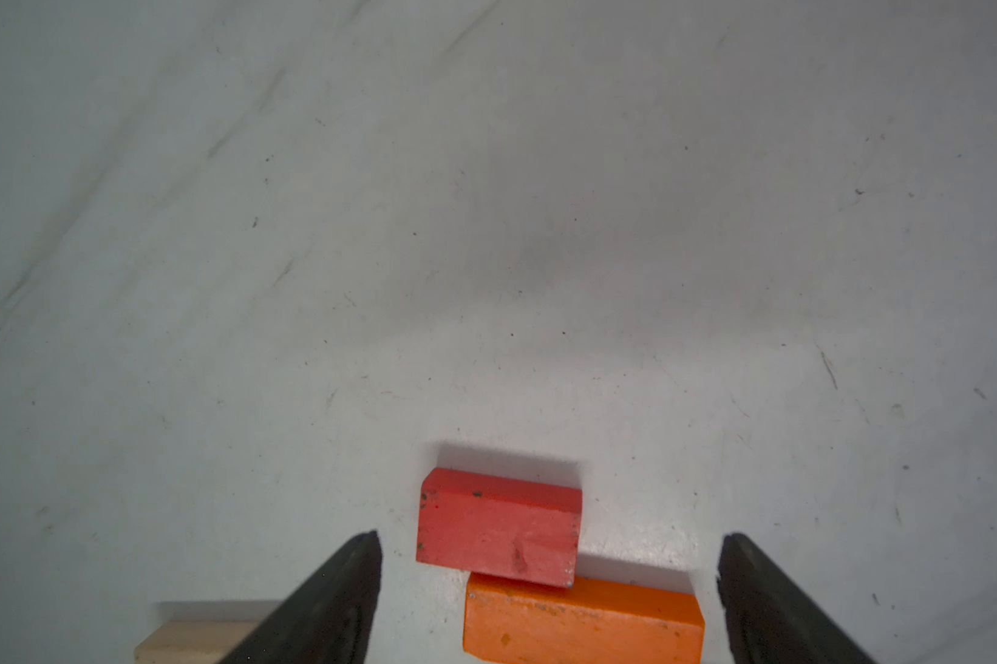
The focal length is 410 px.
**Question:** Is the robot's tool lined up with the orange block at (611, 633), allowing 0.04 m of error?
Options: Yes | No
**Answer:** No

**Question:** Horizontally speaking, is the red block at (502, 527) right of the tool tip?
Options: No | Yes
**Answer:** No

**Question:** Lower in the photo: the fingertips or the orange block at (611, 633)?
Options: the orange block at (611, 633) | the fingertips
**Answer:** the orange block at (611, 633)

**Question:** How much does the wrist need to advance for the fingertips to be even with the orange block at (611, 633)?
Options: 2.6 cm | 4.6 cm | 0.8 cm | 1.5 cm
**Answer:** 2.6 cm

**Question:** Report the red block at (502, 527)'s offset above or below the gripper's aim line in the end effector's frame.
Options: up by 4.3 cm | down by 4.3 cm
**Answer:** down by 4.3 cm

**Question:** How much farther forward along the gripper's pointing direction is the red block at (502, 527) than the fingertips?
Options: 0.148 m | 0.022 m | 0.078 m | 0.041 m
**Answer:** 0.041 m

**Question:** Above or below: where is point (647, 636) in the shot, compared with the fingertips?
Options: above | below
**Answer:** below

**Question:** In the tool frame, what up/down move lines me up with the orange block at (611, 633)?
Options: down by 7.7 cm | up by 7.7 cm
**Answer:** down by 7.7 cm

